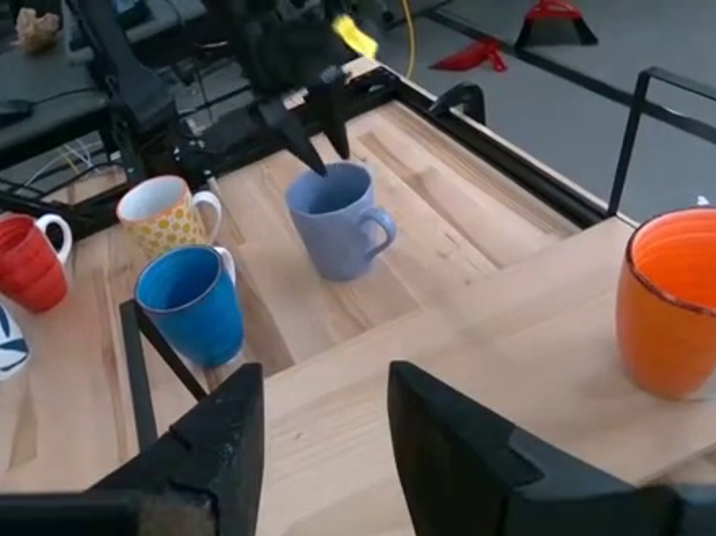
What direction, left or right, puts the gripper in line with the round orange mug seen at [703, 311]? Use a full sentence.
In the photo, the round orange mug seen at [703, 311] is found to the right of the gripper.
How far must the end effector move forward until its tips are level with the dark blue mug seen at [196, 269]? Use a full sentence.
The approach depth from the fingertips to the dark blue mug seen at [196, 269] is about 40.3 centimetres.
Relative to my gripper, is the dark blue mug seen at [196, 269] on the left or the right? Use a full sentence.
In this image, the dark blue mug seen at [196, 269] sits on the gripper's left.
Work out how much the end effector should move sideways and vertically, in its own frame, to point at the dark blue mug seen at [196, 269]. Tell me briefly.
You'd move 9.4 centimetres left and 10.3 centimetres down.
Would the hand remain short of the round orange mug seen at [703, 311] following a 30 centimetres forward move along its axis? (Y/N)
N.
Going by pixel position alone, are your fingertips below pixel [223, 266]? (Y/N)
Y.
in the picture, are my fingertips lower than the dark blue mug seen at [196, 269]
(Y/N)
Y.
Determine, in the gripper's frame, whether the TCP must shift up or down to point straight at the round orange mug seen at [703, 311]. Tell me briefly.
It's down in the gripper's frame.
